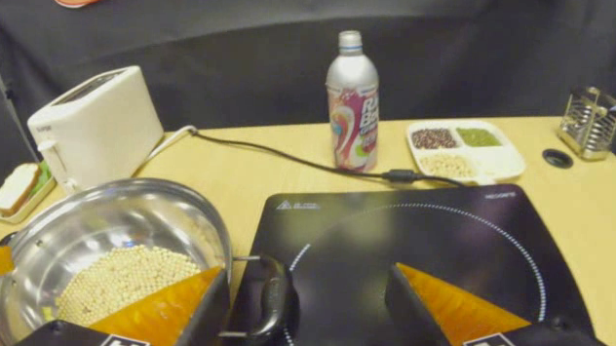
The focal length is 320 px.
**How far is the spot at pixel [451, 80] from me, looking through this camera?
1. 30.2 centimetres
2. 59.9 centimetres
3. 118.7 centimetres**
2.

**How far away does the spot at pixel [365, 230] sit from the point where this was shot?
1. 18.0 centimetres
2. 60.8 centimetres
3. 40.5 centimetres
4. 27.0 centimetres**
4.

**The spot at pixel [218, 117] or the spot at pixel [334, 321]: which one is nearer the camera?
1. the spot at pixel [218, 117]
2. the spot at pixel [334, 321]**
2.

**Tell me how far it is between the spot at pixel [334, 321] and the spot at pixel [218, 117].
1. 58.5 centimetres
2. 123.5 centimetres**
1.

